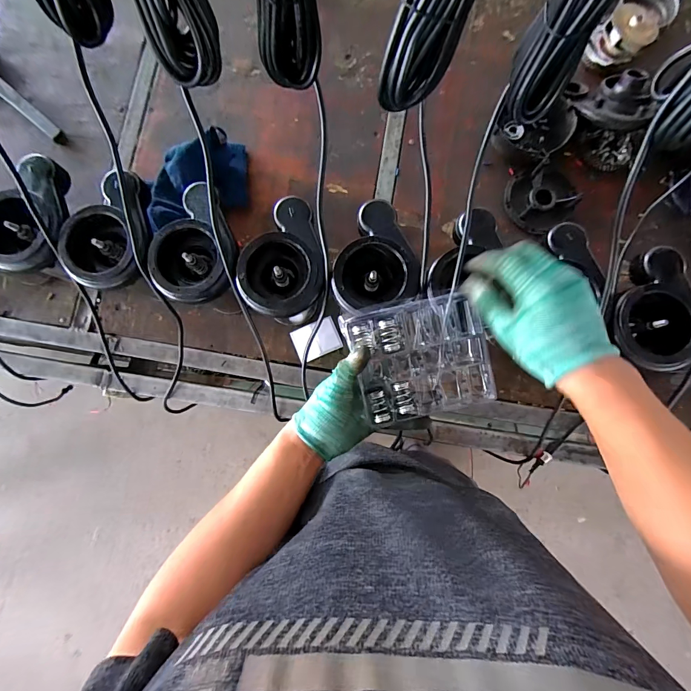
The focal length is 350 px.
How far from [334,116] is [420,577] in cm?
77.6

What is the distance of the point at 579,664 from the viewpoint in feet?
0.582

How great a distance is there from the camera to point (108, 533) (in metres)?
1.311

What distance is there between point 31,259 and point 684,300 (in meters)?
0.901

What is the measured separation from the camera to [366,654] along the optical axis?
0.615ft

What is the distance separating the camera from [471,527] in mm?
288

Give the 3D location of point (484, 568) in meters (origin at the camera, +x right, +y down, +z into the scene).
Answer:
(0.096, 0.154, 0.241)

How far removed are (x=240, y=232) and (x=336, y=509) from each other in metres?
0.559

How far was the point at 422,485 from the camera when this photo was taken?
35.9 centimetres

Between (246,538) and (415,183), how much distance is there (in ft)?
2.140

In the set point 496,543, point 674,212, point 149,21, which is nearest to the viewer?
point 496,543

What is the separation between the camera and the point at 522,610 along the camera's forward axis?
0.208 meters

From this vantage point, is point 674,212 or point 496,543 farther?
point 674,212

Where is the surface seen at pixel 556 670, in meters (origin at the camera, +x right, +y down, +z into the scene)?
(0.105, 0.161, 0.174)

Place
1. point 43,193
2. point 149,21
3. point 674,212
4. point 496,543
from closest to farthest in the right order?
point 496,543, point 149,21, point 43,193, point 674,212

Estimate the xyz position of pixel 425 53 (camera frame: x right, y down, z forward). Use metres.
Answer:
(0.072, -0.263, 0.316)

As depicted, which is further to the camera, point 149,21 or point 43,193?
point 43,193

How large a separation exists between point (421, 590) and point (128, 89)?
98.1 cm

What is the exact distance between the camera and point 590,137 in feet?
2.291

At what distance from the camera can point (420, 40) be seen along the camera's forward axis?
30.6cm

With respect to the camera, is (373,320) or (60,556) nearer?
(373,320)

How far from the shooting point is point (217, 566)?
1.146ft

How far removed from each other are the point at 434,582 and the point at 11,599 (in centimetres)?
174.6
